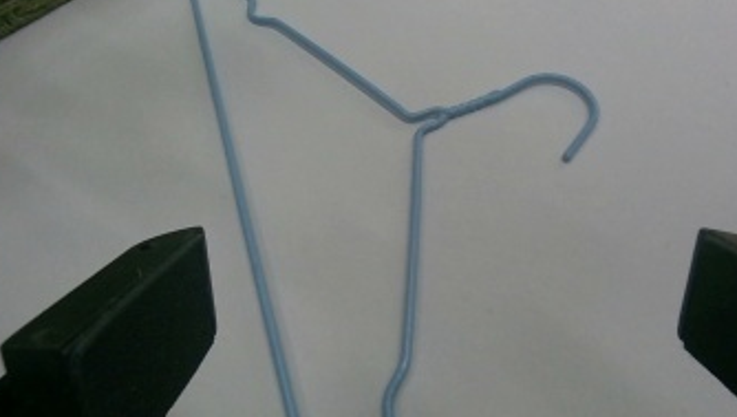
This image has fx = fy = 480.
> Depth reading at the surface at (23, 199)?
26.7cm
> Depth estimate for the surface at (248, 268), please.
23.1cm
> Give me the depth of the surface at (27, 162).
28.2cm
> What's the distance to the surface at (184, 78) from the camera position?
30.8cm
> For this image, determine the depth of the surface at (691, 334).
8.6cm
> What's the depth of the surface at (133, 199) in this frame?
26.0cm
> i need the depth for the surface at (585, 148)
24.5cm
